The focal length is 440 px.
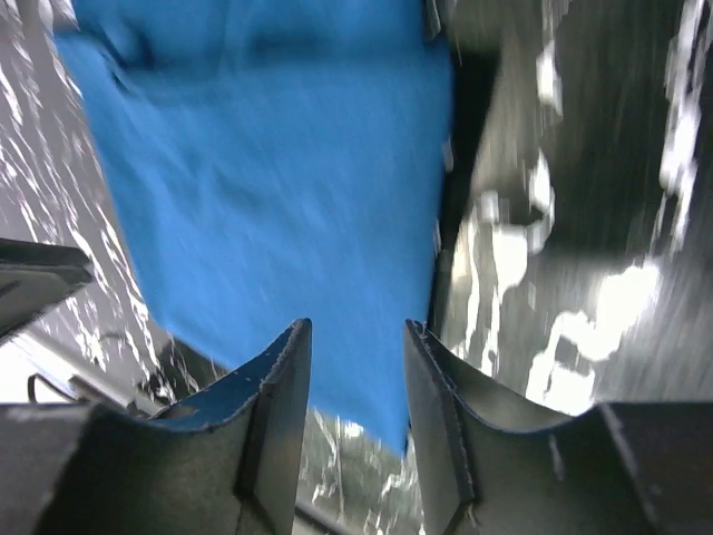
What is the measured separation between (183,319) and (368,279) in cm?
17.5

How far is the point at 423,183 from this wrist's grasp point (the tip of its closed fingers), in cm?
5.8

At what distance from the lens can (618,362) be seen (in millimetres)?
161

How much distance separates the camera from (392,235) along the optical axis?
0.574 feet

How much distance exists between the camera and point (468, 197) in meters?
0.166

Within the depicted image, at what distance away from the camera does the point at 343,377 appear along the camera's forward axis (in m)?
0.234

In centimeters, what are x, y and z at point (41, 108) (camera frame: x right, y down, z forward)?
(-23.3, -11.9, 31.4)

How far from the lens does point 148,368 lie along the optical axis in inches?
16.46

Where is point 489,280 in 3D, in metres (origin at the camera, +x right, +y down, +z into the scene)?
(0.052, 0.003, 0.176)

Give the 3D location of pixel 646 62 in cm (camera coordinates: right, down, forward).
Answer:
(7.9, -5.8, 12.0)

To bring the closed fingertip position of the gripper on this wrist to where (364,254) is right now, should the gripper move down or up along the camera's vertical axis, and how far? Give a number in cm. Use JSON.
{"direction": "up", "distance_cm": 2.7}

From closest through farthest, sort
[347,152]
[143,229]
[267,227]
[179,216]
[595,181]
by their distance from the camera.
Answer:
[595,181] → [347,152] → [267,227] → [179,216] → [143,229]

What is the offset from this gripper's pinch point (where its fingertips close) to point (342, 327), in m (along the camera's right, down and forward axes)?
(-0.007, 0.008, 0.067)

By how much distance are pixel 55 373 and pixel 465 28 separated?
0.712 metres

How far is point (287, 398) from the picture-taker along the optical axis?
99 mm

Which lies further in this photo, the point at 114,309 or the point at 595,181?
the point at 114,309

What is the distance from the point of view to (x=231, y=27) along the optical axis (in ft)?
0.550

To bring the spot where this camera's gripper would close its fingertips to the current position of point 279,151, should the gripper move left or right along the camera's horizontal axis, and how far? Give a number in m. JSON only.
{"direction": "left", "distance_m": 0.032}

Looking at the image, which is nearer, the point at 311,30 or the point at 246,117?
the point at 311,30

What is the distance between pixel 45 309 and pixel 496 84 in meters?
0.273

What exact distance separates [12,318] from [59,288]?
28 mm

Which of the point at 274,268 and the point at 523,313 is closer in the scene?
the point at 523,313

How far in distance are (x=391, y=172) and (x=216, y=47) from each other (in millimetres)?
90

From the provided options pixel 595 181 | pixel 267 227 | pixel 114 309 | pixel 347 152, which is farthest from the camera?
pixel 114 309

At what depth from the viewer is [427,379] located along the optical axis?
97 mm

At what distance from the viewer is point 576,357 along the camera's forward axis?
0.555ft

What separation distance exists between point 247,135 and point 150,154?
3.32 inches
